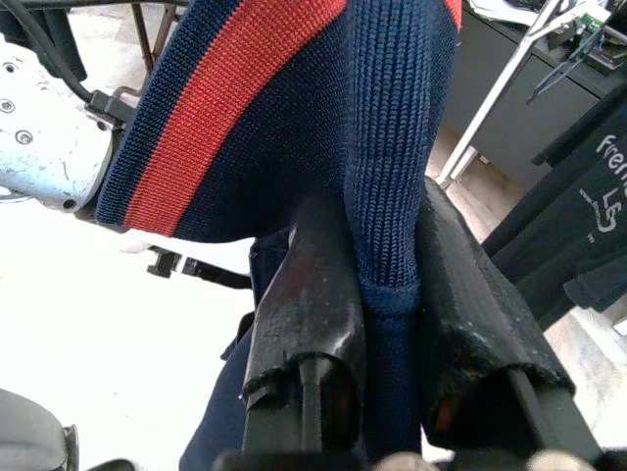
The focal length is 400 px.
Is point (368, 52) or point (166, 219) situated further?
point (166, 219)

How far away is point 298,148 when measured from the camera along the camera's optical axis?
96 mm

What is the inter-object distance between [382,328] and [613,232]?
723 millimetres

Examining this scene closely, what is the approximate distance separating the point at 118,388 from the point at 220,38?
0.89 m

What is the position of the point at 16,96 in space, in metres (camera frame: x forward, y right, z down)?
(0.171, -0.130, -0.059)

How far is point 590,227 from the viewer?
672 mm

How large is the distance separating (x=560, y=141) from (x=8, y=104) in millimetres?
878

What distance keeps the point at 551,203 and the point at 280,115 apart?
83.4 cm

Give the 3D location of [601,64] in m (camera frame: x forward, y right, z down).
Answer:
(0.887, 0.644, -0.377)

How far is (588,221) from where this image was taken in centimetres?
68.1

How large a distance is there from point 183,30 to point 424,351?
0.07 meters

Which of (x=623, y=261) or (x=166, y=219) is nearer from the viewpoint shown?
(x=166, y=219)

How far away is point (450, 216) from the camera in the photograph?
0.07 metres

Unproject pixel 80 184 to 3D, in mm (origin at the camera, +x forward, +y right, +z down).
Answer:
(197, -118, -24)

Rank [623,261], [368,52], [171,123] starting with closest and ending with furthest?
[368,52] → [171,123] → [623,261]

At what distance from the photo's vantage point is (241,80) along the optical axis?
8.0 centimetres

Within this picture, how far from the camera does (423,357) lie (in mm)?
61

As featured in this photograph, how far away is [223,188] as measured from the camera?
9.9cm

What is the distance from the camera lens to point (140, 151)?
0.09 metres

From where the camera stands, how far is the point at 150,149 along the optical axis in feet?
0.29

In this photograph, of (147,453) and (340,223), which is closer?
(340,223)

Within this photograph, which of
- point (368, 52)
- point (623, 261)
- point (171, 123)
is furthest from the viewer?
point (623, 261)

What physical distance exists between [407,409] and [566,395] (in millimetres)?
25
